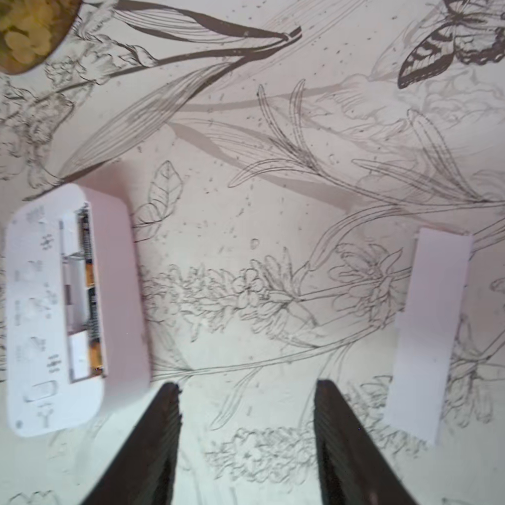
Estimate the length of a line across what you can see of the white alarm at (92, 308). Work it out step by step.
Physical span ≈ 8.6 cm
Edges: (5, 311), (141, 307)
Apparent span = √((141 − 5)² + (311 − 307)²) = 136 px
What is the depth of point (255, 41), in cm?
25.1
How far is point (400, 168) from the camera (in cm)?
19.5
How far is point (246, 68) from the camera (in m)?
0.249
